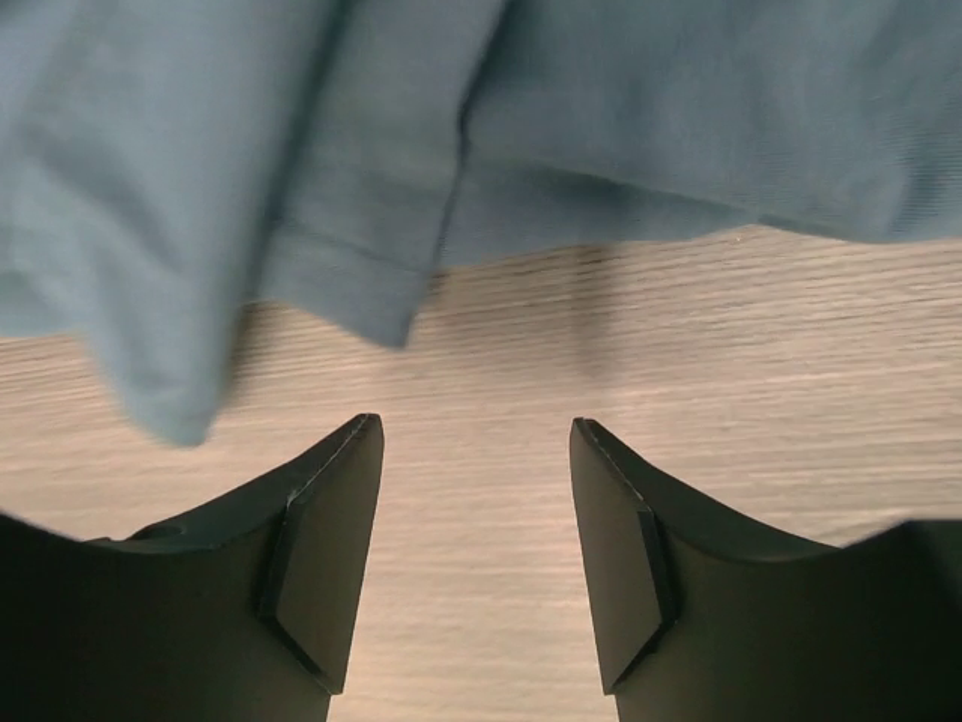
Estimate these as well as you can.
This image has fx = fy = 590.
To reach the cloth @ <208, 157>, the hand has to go left.
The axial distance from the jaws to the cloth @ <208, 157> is 46 mm.
